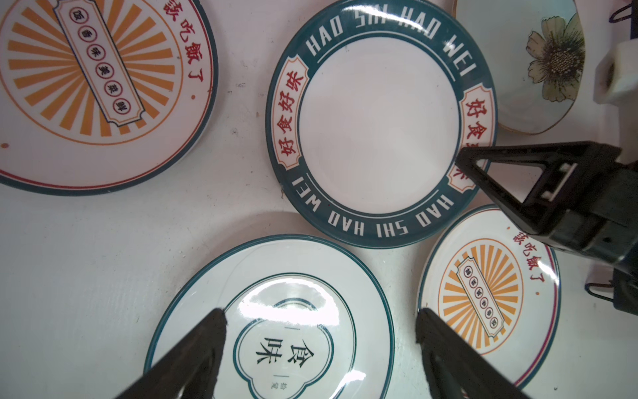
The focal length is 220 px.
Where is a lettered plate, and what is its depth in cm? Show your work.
Position in the image: (382, 97)
Edges: (265, 125), (496, 122)
Apparent size = sqrt((496 - 265)**2 + (125 - 122)**2) = 231 px
Actual size ~ 20.4 cm
Depth = focal length * actual size / apparent size = 220 * 20.4 / 231 = 19.4 cm
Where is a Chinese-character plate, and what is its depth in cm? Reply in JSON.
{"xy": [309, 344], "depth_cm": 20.2}
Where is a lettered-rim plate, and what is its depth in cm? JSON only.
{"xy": [388, 230], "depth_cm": 20.4}
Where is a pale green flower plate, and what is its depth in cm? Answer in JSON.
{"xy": [528, 36], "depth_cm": 27.6}
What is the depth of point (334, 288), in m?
0.205
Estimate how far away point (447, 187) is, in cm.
21.2
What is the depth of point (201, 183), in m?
0.184
